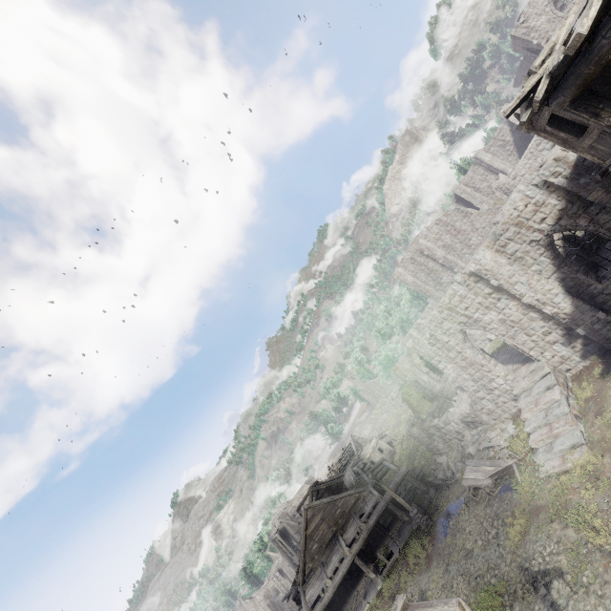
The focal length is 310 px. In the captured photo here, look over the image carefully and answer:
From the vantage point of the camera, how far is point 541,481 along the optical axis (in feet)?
44.5

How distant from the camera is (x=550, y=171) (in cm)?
1267

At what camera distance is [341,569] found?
68.9 ft

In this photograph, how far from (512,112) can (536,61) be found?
68.1 inches

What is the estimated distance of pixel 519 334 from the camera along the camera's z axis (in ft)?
54.3

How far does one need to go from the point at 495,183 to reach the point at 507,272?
21045mm

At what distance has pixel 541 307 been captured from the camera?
1508cm

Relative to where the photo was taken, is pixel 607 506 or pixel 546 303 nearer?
pixel 607 506

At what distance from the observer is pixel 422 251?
123 feet

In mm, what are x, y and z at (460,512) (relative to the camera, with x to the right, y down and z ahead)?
(8990, 11977, 17703)

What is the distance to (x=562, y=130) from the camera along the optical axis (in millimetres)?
8906

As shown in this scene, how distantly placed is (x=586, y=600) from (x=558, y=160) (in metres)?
15.0

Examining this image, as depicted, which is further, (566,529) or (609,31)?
(566,529)

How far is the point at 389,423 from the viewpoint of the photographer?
6138 cm

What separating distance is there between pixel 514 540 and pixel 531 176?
30.0 m

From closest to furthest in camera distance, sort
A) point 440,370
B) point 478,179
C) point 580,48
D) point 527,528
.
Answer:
point 580,48 < point 527,528 < point 440,370 < point 478,179

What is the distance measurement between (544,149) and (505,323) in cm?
2118

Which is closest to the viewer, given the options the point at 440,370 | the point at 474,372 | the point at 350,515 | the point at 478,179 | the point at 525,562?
the point at 525,562

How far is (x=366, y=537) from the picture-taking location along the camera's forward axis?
21.7m

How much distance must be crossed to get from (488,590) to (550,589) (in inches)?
120

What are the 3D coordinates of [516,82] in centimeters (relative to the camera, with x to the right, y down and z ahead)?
(2929, -3087, 4231)

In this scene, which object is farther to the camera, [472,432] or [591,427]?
[472,432]

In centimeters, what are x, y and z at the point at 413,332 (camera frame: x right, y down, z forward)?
(1132, 284, 3192)
